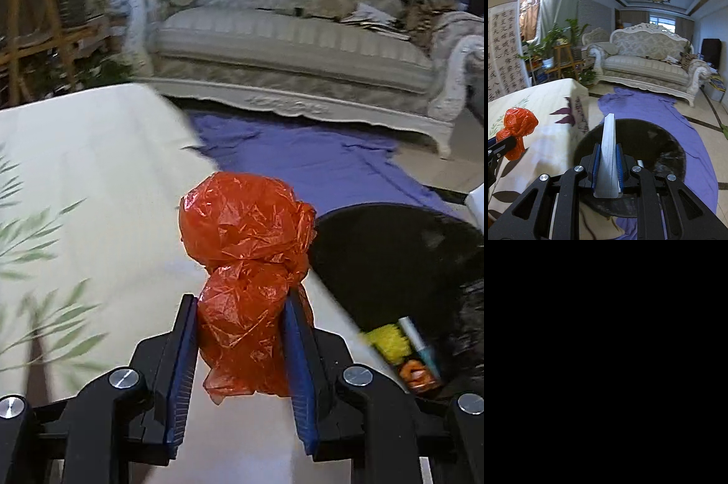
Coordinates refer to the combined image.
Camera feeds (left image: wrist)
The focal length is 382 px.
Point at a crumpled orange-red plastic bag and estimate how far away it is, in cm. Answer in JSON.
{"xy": [246, 253], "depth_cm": 11.5}
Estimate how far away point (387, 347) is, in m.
0.38
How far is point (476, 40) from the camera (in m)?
1.33
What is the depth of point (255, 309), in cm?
10.5
